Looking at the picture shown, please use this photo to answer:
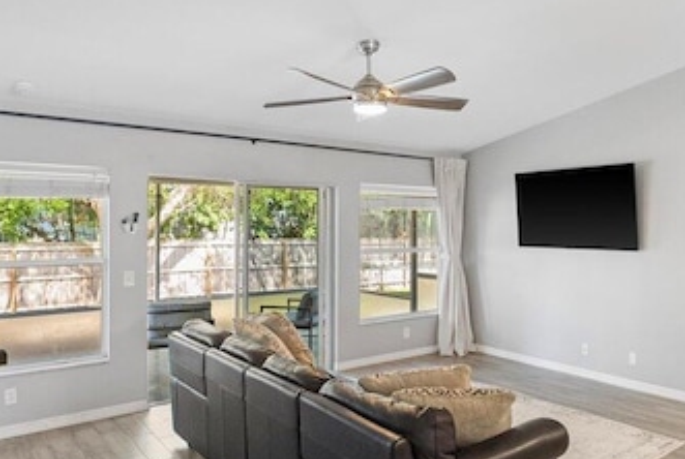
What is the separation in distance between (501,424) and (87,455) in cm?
320

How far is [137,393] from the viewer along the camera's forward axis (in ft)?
17.8

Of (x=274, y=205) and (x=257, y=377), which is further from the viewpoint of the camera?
(x=274, y=205)

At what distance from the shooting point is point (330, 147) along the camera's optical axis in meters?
6.58

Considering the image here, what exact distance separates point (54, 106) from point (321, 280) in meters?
2.95

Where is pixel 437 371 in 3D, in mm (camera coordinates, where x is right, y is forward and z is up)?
(491, 2837, -720)

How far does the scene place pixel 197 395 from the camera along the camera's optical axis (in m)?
4.04

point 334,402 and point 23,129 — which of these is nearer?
point 334,402

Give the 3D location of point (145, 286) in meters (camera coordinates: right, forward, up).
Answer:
(-1.68, 5.50, -0.53)

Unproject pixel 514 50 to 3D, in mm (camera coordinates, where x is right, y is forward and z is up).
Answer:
(1357, 4416, 1391)

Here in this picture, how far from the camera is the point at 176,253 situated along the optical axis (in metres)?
7.99

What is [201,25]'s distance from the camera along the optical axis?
384 centimetres

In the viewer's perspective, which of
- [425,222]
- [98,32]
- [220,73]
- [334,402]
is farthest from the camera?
[425,222]

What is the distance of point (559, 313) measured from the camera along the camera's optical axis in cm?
613

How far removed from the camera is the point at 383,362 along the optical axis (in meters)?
6.87

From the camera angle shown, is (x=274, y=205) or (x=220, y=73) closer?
(x=220, y=73)

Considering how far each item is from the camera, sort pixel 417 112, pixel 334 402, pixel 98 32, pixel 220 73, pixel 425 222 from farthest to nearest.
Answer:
pixel 425 222 > pixel 417 112 > pixel 220 73 > pixel 98 32 > pixel 334 402

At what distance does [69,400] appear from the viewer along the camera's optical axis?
16.8ft

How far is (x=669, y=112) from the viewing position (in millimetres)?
5013

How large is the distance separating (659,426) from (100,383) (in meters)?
4.69

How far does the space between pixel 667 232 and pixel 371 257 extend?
11.1ft

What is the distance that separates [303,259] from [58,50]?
315cm

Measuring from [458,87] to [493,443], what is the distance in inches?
139
